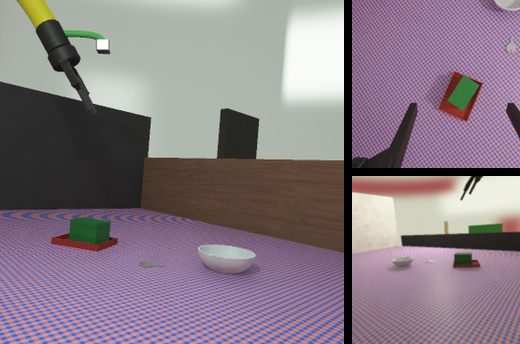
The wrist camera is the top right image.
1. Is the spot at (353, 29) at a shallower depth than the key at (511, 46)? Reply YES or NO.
NO.
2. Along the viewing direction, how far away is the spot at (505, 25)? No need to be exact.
41 cm, roughly.
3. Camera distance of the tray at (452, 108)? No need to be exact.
Roughly 42 cm from the viewpoint.
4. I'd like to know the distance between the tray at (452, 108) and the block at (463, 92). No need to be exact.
Just about 8 cm.
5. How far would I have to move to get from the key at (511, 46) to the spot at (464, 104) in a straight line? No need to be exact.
I get 21 cm.
